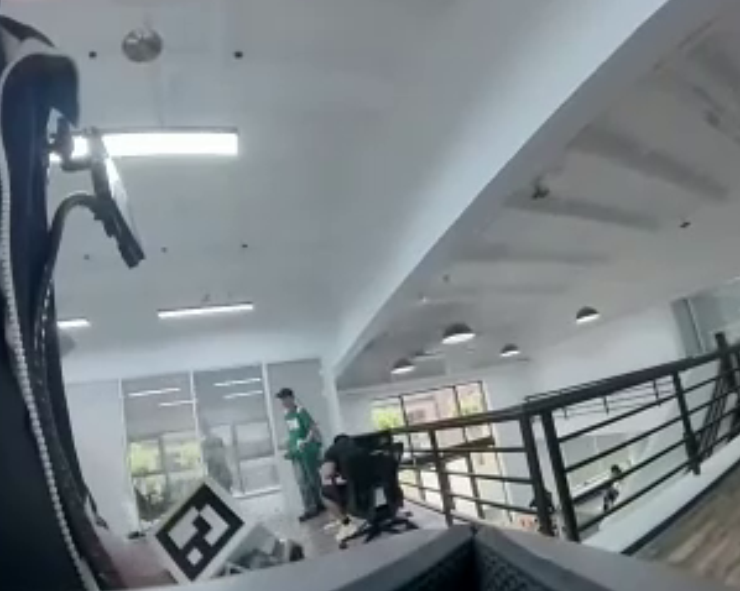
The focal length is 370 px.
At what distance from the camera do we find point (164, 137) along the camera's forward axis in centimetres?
214.4

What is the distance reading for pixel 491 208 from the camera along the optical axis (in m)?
2.071

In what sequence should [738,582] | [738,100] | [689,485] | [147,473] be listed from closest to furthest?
[738,582] → [689,485] → [738,100] → [147,473]

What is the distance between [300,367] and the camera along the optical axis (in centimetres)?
591.7

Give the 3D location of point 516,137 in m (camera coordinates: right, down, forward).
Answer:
(0.645, -0.763, 1.607)

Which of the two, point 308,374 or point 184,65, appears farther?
point 308,374

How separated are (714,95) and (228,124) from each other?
4.508 metres

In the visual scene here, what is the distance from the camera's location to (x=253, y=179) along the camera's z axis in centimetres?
386.5

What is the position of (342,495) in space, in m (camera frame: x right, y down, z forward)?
(-0.294, 1.651, 2.911)

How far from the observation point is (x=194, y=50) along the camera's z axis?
2430mm

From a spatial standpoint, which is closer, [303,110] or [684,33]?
[684,33]

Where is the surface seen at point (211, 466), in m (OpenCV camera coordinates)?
(-2.462, 2.437, 5.284)

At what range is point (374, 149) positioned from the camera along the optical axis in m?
3.569

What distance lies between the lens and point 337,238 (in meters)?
5.123

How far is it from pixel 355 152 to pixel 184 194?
1842 millimetres

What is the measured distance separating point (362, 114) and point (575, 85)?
2.224m

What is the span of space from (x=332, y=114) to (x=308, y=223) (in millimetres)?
1757

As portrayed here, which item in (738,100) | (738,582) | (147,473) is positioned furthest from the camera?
(147,473)

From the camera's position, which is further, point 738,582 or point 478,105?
point 478,105

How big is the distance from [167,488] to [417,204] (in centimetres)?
543.9

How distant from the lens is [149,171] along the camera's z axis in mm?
3515

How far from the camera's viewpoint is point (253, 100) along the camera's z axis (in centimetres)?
293.9

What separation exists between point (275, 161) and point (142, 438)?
4.512 m
